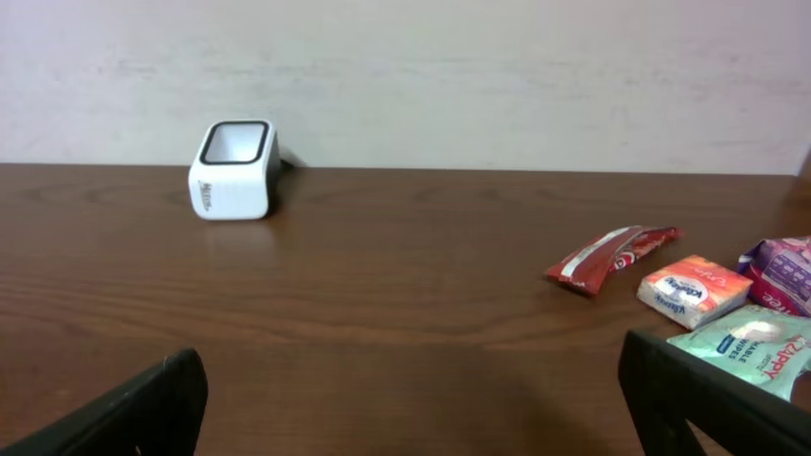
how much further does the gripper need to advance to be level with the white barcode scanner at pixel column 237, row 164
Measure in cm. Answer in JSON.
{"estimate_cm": 37.9}
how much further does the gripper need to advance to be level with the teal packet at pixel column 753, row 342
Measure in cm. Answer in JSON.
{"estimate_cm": 14.7}
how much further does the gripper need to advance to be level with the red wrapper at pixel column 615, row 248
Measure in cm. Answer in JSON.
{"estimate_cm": 27.2}
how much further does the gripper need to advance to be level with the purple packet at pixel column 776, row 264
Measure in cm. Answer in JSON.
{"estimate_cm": 22.4}
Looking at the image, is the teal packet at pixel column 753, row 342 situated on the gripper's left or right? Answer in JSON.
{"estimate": "right"}
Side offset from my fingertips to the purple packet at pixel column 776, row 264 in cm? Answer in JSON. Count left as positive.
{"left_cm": -30.8}
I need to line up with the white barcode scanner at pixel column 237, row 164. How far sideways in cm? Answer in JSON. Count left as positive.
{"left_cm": 18.9}
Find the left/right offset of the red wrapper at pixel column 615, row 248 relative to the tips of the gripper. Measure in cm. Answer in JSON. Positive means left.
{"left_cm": -19.9}
